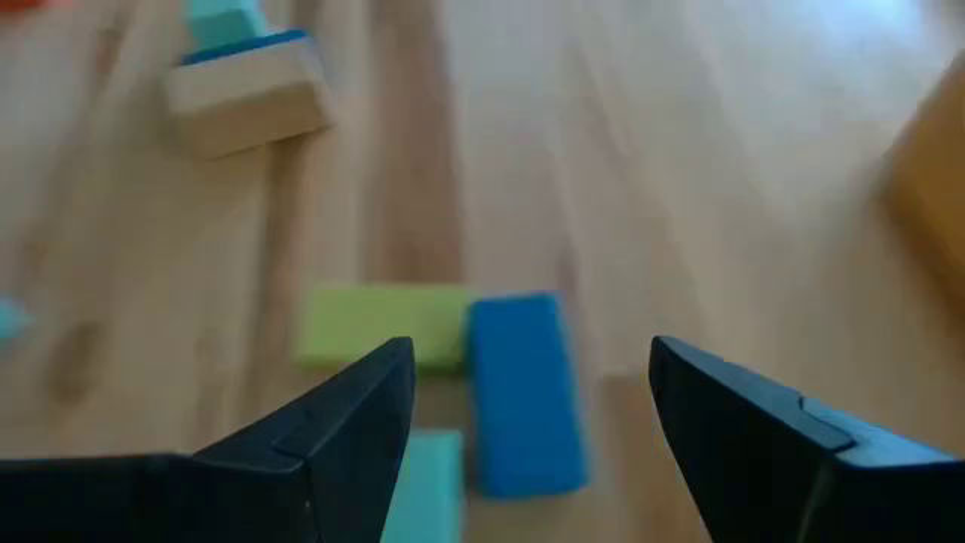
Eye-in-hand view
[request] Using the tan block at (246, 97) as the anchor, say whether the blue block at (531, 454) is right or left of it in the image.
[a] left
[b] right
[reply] b
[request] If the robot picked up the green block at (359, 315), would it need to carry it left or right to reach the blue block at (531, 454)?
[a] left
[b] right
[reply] b
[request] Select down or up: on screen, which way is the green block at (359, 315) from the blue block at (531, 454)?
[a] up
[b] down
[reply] a
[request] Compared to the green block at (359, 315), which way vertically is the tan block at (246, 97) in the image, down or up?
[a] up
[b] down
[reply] a
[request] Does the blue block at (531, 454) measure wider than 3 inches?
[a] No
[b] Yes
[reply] a
